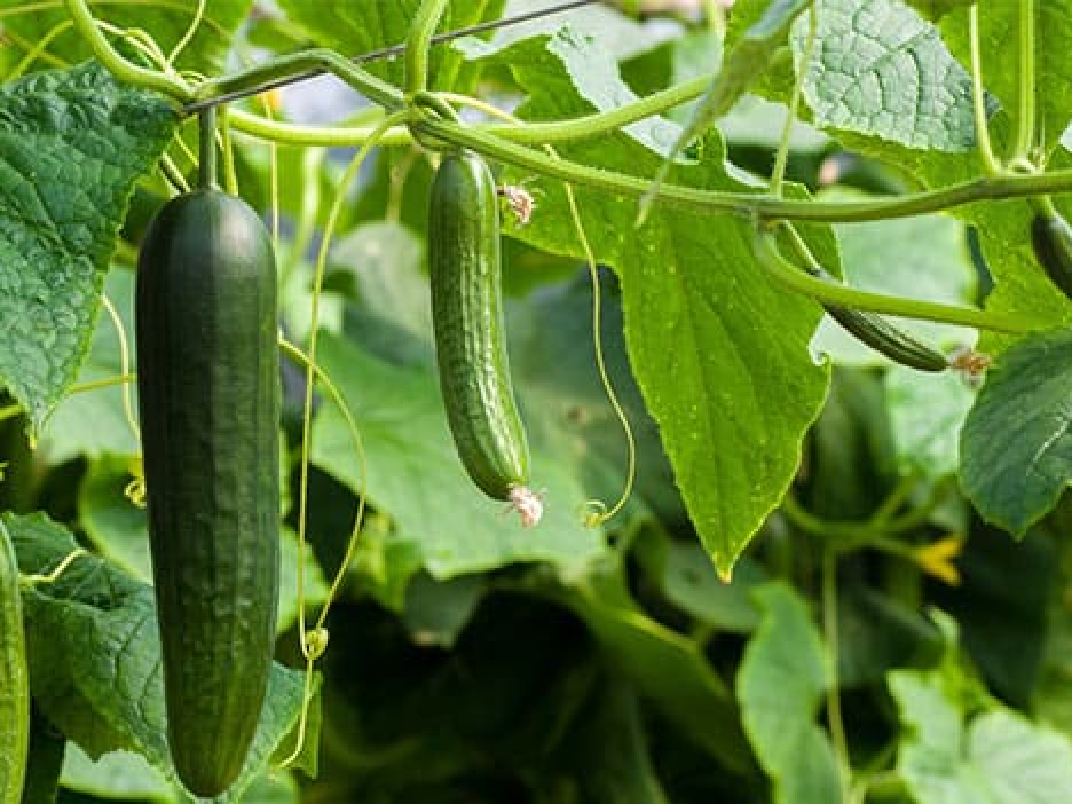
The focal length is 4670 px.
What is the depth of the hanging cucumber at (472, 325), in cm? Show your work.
Opposite edges: (454, 153), (494, 498)
Actual size: about 12.5 cm
Size in the image = sqrt((494 - 454)^2 + (498 - 153)^2) = 347 px
Distance = focal length * actual size / size in the image = 4670 * 12.5 / 347 = 168.2 cm
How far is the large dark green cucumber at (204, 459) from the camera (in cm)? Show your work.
Opposite edges: (208, 190), (204, 800)
Actual size: about 20.8 cm
Size in the image = sqrt((208 - 204)^2 + (800 - 190)^2) = 610 px
Distance = focal length * actual size / size in the image = 4670 * 20.8 / 610 = 159.2 cm
